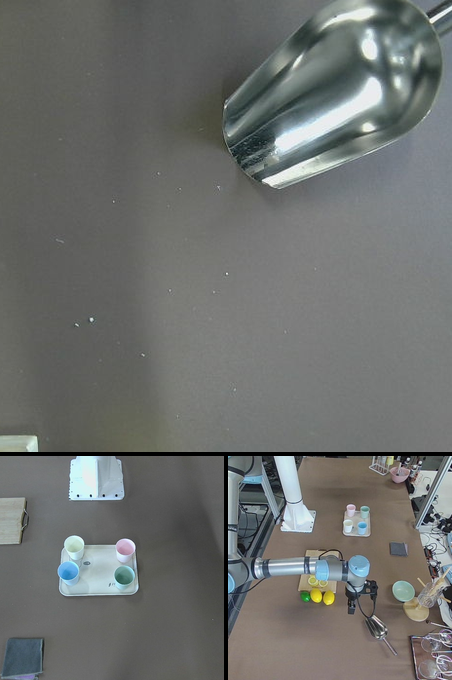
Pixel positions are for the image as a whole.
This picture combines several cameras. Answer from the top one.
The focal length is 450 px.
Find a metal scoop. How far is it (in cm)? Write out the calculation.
Pixel: (334, 88)
Edges: (320, 11), (420, 121)
Apparent span = √((420 - 320)² + (121 - 11)²) = 149 px
True span ≈ 9.8 cm
Depth = focal length · true span / apparent span = 450 · 9.8 / 149 = 29.6 cm
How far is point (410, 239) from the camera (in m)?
0.338
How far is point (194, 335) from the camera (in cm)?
33.1
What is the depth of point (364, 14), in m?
0.288
